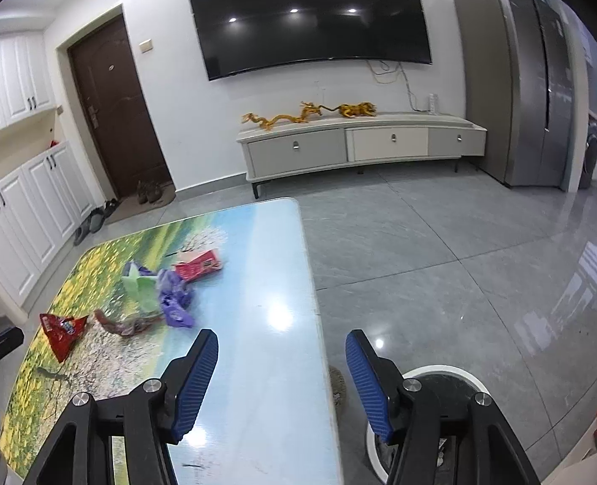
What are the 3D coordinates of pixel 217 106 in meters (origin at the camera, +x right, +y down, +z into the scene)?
(-0.528, -0.934, 1.526)

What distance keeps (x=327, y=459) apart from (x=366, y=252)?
38.52 inches

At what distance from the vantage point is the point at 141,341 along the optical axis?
0.285m

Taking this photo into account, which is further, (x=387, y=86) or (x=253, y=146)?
(x=387, y=86)

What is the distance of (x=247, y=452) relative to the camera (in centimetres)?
17.1

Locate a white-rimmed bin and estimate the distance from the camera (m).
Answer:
[442,374], 0.383 m

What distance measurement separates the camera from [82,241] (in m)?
1.738

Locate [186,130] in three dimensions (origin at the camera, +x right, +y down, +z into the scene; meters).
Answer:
(-0.766, -0.808, 1.592)

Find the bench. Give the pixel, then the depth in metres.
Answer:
(270,270), 0.365 metres

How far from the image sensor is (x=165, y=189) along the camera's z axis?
217.5 cm

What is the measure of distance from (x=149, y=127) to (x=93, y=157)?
2.299 feet

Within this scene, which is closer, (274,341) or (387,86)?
(274,341)

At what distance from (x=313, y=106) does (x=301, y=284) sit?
1.512 m

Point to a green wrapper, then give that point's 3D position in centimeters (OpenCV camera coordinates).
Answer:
[140, 285], at (-22.4, 5.6, 31.6)

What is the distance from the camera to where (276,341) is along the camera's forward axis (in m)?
0.269

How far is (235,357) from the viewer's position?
25.7cm

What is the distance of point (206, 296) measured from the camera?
0.341m

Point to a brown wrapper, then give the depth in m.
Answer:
(129, 323), 0.284 m

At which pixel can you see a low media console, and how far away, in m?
[363, 142], 1.525 m

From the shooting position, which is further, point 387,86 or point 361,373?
point 387,86

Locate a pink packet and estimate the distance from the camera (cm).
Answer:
(199, 264), 37.0 cm

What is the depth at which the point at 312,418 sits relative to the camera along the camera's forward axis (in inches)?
7.63

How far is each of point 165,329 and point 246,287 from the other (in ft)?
0.417
